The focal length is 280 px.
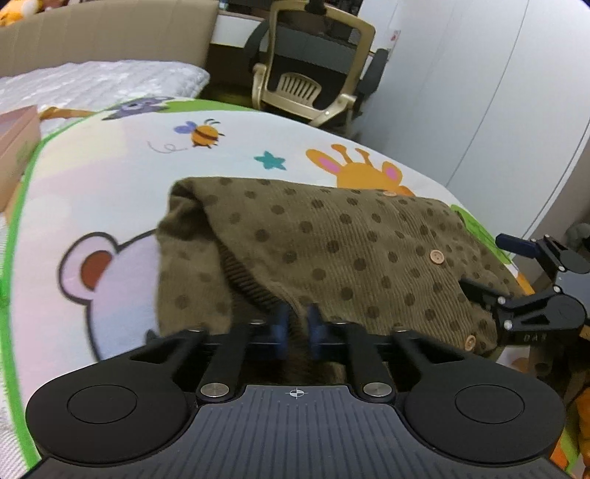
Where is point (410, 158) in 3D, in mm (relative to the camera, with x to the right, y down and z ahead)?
(493, -376, 1098)

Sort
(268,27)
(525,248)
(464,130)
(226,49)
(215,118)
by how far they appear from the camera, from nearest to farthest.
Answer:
(525,248), (215,118), (464,130), (268,27), (226,49)

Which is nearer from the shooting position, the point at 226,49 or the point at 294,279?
the point at 294,279

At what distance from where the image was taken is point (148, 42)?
2.676 ft

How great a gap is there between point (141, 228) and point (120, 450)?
200 millimetres

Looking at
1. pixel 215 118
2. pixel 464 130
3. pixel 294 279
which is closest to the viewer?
pixel 294 279

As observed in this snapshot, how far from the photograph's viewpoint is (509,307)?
0.156m

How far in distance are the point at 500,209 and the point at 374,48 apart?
1101 mm

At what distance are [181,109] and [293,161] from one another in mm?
202

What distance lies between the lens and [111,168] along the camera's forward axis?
24.3 centimetres

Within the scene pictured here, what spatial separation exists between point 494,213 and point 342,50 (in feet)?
3.105

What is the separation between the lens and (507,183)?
2.166 ft

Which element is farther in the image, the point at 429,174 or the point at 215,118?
the point at 429,174

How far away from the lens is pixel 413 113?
3.472 feet

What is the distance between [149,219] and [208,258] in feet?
0.266

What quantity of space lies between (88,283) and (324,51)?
1.349 meters

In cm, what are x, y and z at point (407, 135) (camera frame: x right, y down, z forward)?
(49.3, -49.0, 110.9)

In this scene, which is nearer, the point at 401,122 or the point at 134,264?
the point at 134,264

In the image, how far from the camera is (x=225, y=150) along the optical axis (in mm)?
337

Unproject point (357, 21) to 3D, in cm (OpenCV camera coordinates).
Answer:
(21.5, -79.6, 73.4)

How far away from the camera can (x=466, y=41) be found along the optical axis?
70.5 centimetres

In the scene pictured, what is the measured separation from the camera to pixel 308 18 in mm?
824

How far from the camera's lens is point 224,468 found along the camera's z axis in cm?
3.7
